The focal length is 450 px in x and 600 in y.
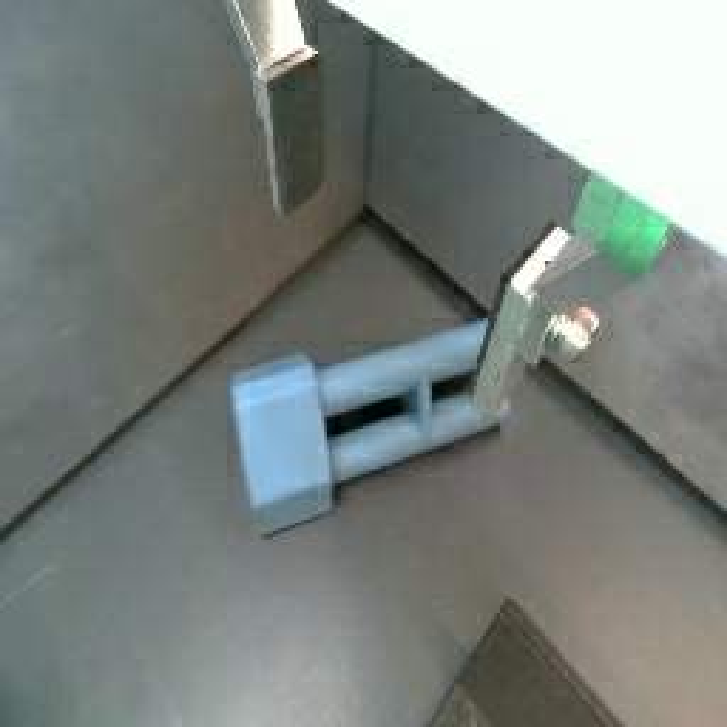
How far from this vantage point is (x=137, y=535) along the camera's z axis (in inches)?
9.63

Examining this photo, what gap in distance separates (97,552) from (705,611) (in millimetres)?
318

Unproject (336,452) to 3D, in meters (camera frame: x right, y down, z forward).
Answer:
(-0.010, 0.035, 0.240)

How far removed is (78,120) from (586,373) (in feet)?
1.033

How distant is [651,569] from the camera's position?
9.13 inches

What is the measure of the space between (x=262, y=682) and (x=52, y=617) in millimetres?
113

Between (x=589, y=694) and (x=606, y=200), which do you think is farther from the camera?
(x=589, y=694)

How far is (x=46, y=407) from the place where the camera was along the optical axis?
0.811ft

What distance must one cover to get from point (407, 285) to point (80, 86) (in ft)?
0.718

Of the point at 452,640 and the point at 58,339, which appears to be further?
the point at 58,339

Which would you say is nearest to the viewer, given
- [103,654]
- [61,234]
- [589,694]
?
[589,694]

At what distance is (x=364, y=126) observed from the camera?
13.45 inches

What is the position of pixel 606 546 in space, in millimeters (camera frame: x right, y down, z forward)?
(136, 73, 238)

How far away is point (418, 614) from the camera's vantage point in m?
0.225

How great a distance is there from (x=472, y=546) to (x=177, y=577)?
6.23 inches

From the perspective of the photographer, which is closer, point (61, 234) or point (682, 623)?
point (682, 623)

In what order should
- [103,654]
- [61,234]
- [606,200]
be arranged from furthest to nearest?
[61,234], [103,654], [606,200]

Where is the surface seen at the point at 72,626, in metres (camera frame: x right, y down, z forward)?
(-0.144, 0.099, 0.224)

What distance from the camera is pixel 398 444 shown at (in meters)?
0.245

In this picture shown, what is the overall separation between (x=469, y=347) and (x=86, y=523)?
0.739 feet

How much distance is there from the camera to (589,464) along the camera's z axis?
25.9 centimetres

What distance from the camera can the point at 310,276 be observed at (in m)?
0.327

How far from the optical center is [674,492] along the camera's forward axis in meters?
0.250
